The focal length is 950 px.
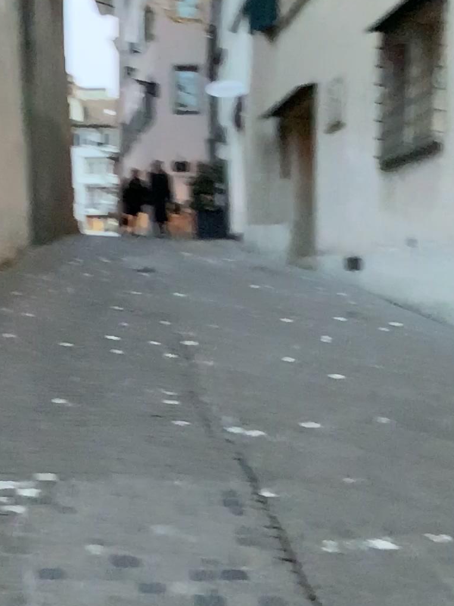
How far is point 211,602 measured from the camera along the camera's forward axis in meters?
3.22

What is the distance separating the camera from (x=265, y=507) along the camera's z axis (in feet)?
13.6

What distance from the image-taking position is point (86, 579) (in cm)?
332

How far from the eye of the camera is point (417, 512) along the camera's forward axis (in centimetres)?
413
